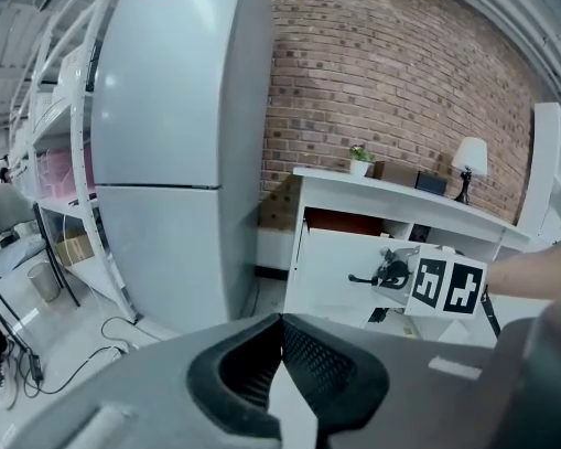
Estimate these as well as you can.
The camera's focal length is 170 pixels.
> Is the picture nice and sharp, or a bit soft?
It is a bit soft, with smeared detail and a blurry foreground.
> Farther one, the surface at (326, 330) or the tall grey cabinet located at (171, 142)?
the tall grey cabinet located at (171, 142)
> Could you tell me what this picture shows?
A wide-angle view of a room with a tall grey two-door fridge, white shelving, and a white piece of furniture holding a lamp and a potted plant, with dark gripper fingers in the foreground.
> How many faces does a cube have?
Six
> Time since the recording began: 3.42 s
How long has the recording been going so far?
3.42 s
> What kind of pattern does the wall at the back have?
Brick pattern
